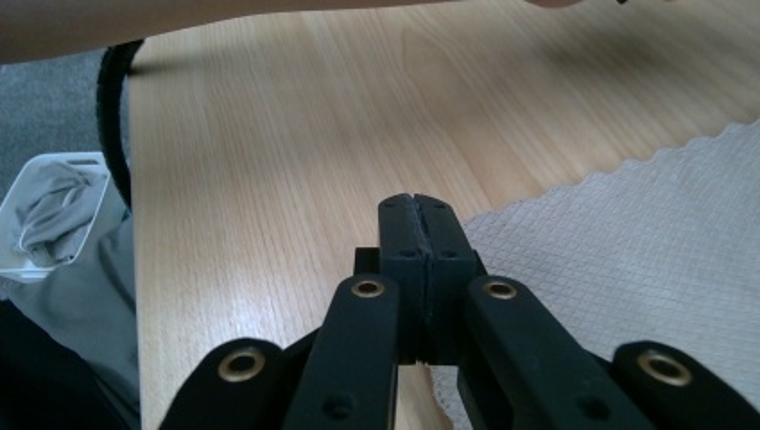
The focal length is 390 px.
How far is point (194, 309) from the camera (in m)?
0.129
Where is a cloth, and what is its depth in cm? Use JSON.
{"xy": [56, 210], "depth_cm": 81.6}
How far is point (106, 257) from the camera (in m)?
0.196
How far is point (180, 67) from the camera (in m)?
0.191
